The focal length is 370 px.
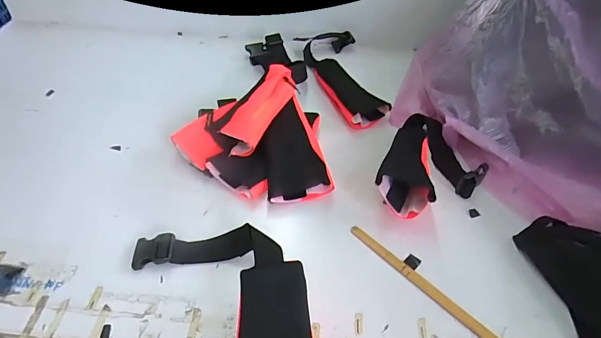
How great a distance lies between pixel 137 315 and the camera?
0.47 m

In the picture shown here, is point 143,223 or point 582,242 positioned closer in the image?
point 582,242

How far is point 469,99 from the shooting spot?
2.121 ft

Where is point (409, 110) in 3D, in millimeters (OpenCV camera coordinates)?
(227, -120, 778)

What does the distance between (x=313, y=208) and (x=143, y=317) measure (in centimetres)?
28.3

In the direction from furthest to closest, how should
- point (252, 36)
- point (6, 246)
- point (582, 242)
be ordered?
1. point (252, 36)
2. point (6, 246)
3. point (582, 242)

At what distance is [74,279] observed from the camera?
0.51 metres

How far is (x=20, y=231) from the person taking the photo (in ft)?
1.80

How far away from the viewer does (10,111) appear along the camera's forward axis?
73.3cm

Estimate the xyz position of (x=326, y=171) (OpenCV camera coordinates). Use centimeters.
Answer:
(4.2, 0.5, 61.7)

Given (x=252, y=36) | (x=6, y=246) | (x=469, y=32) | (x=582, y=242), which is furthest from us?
(x=252, y=36)

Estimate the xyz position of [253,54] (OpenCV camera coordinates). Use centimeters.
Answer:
(-11.2, -27.1, 89.1)

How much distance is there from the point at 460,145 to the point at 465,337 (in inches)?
13.65

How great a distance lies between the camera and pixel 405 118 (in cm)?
76.2

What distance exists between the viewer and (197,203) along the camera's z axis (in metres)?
0.60

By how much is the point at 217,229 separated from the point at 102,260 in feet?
0.53

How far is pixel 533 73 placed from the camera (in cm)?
62.3

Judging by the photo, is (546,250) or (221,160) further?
(221,160)

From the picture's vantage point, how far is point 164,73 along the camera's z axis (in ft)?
2.87

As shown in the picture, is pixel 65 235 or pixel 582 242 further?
pixel 65 235

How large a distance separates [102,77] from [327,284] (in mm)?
687

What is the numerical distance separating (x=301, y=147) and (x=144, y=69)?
1.573ft

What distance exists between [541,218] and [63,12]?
3.949ft
